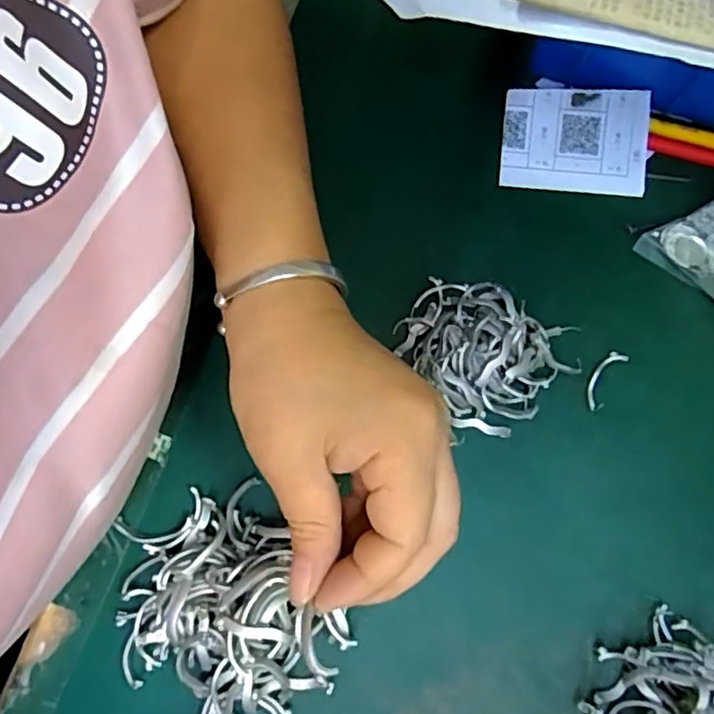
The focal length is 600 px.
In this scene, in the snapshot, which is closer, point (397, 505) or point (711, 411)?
point (397, 505)

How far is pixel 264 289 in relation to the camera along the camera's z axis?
212 millimetres

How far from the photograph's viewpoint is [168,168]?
17.8 cm

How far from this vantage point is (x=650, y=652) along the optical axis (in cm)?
27.5

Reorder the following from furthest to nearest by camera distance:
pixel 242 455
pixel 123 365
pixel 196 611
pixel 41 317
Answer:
pixel 242 455 → pixel 196 611 → pixel 123 365 → pixel 41 317

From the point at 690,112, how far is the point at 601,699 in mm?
293

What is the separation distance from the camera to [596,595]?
28.5cm

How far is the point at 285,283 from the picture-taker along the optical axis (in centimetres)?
21.2

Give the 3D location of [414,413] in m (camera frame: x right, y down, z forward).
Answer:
(0.018, 0.018, 0.192)

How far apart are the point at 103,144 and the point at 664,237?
0.272m

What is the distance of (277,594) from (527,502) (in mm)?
124

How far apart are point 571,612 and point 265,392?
0.187 meters

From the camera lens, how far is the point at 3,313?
0.171 metres

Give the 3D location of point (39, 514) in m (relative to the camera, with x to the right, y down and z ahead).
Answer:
(-0.108, 0.053, 0.207)

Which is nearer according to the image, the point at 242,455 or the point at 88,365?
the point at 88,365

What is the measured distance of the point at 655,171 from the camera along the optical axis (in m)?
0.321

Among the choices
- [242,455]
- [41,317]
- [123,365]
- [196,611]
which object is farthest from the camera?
[242,455]

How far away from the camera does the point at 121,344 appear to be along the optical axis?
0.198 metres

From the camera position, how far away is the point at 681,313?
30.7 cm

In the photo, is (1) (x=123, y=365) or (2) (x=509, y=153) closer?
(1) (x=123, y=365)

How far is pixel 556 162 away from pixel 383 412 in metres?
0.202

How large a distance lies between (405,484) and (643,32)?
20.1cm

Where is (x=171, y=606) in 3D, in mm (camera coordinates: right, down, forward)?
(-80, 107, 264)
